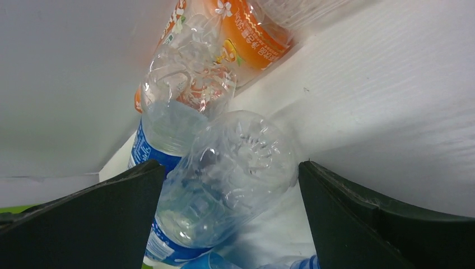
Input: Say how far the tool tip is from the bottle at (231, 179). Reply in plain English.
Output: It's 1.2 cm.
